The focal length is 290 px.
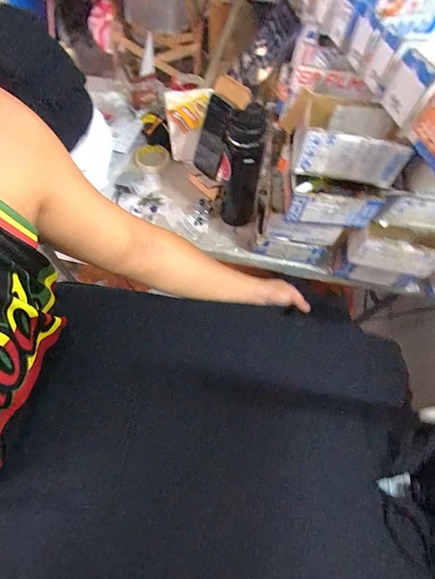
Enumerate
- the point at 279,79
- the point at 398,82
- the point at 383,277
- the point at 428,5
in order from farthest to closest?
the point at 279,79, the point at 383,277, the point at 428,5, the point at 398,82

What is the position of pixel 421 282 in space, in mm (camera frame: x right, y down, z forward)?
(460, -17, 644)

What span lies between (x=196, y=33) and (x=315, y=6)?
82.86 inches

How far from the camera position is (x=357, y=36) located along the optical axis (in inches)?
18.32

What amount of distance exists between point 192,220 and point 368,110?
43.8cm

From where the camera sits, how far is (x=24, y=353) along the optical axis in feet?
0.975

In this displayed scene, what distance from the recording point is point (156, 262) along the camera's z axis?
1.406 feet

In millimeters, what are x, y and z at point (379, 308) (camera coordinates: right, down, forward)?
(431, 50, 762)

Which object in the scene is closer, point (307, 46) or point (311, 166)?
point (311, 166)

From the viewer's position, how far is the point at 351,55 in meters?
0.462

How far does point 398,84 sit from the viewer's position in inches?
14.58

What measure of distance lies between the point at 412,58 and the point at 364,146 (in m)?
0.111

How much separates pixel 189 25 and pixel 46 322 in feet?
8.962

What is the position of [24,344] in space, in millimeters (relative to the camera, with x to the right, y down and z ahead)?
(-196, 56, 290)

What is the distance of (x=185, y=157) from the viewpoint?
2.541 ft

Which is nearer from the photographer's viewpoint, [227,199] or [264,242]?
[264,242]

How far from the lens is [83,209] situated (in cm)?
29.5

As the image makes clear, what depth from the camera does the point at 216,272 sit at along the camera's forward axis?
0.498m

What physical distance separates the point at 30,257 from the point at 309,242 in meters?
0.530

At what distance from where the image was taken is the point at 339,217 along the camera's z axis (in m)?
0.520

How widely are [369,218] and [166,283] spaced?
1.259ft

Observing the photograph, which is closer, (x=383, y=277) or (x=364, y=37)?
(x=364, y=37)

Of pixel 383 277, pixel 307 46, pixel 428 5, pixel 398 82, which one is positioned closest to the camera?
pixel 398 82
